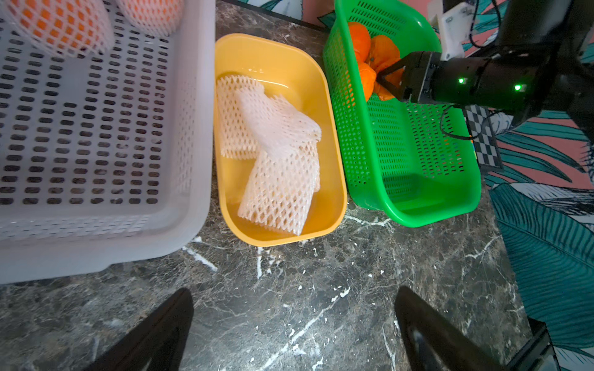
> Tell me the distance from the viewpoint to pixel [518, 173].
1. 12.3 centimeters
2. 58.4 centimeters
3. 5.7 centimeters
4. 26.8 centimeters
2.
> Does the yellow tub near [279, 51] or pixel [295, 212] sit farther from the camera?
1. pixel [295, 212]
2. the yellow tub near [279, 51]
2.
> i need the depth for the white basket near [96, 250]
1. 4.3 centimeters
2. 23.1 centimeters
3. 7.6 centimeters
4. 13.2 centimeters
4.
